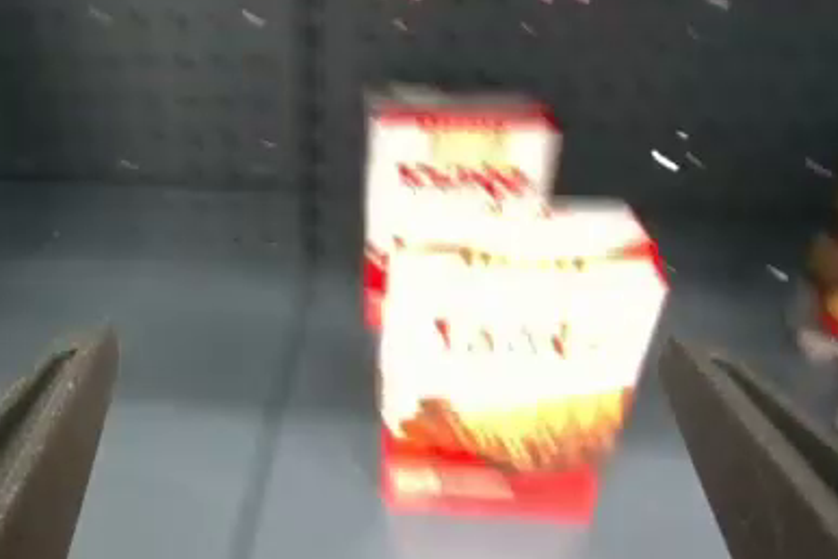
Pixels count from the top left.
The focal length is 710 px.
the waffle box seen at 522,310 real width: 11.3 centimeters
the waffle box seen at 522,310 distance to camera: 27.9 centimeters
